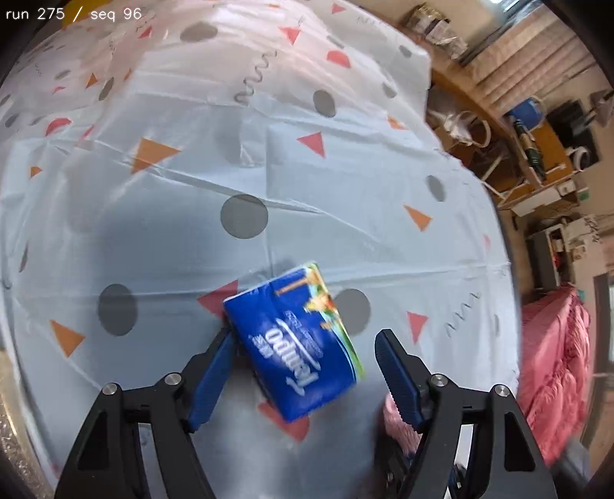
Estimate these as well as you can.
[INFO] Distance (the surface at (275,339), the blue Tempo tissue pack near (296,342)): 10 mm.
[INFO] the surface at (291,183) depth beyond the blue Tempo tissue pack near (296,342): 47 mm.
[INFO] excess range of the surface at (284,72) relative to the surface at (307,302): 31 mm.
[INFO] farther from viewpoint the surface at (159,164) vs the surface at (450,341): The surface at (450,341).
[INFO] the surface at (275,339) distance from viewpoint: 109 mm.
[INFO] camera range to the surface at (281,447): 119 mm.
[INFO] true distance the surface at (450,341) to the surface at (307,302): 155 mm.
